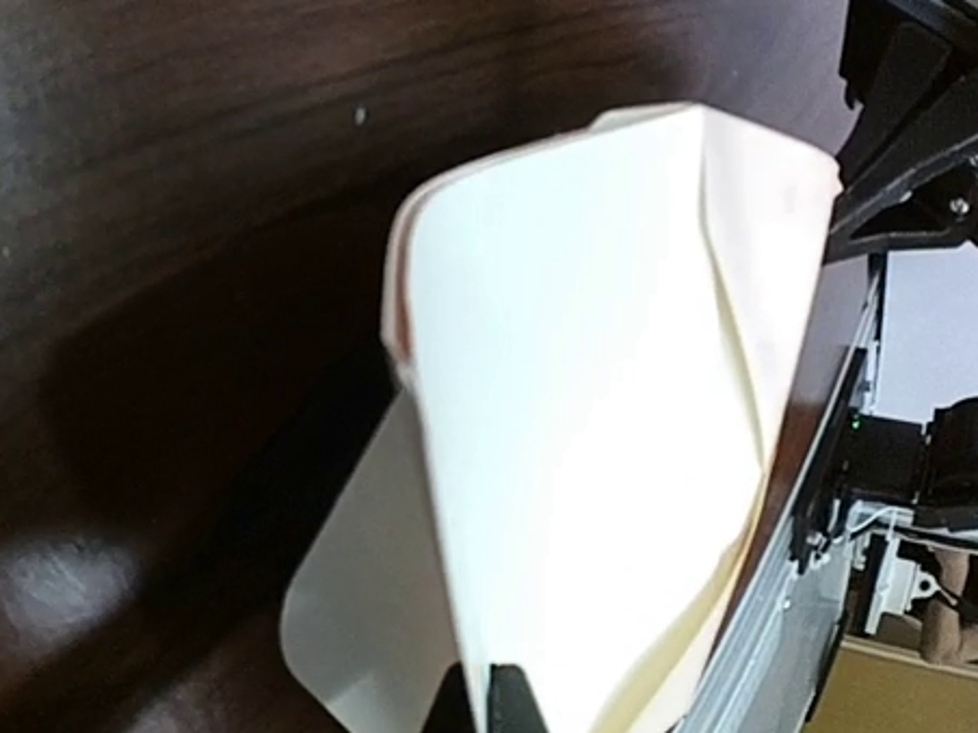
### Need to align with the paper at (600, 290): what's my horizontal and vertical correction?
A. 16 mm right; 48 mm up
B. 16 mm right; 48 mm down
A

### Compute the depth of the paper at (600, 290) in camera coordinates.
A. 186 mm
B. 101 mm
B

